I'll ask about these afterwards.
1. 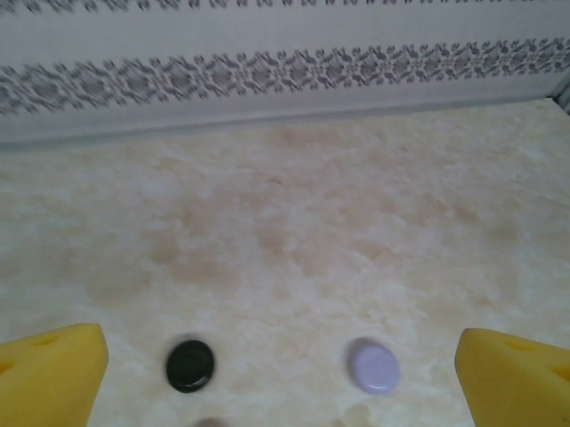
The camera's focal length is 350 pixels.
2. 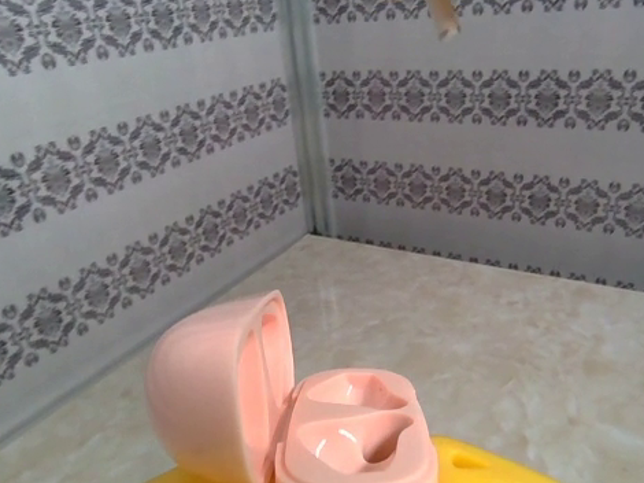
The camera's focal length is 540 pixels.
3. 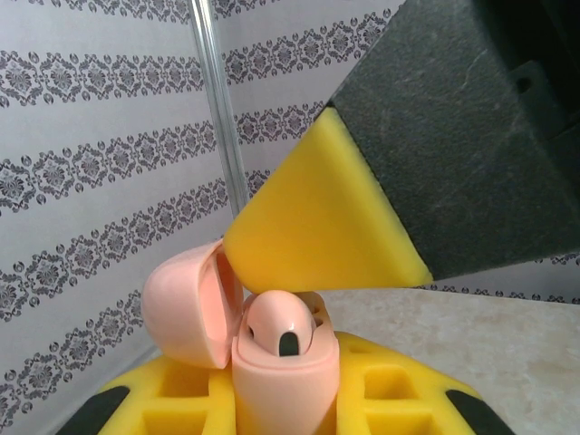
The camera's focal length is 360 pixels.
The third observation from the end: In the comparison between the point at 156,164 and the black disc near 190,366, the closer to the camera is the black disc near 190,366.
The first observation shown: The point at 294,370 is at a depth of 361 mm.
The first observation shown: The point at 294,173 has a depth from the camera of 516 mm.
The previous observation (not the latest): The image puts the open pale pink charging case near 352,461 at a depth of 68 mm.
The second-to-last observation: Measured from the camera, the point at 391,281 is 698 mm away.
